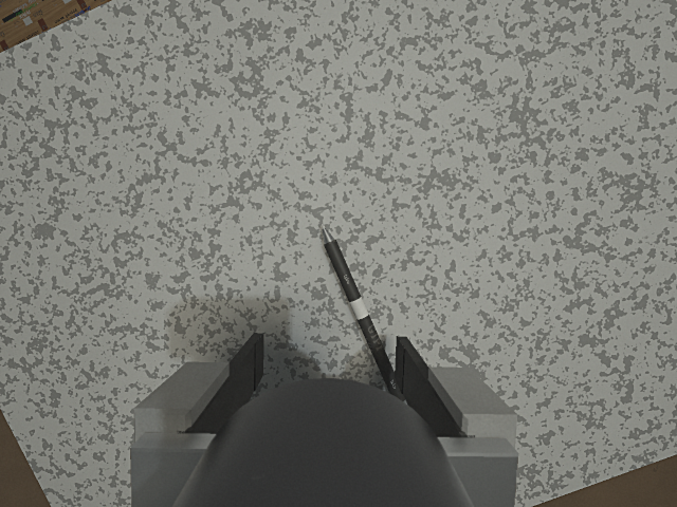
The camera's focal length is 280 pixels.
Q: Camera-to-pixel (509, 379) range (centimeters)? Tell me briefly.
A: The camera is 16.6 cm from pixel (509, 379).
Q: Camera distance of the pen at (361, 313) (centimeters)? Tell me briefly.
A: Somewhere near 15.6 cm.
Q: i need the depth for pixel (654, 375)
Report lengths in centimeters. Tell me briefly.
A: It's 16.4 cm away.
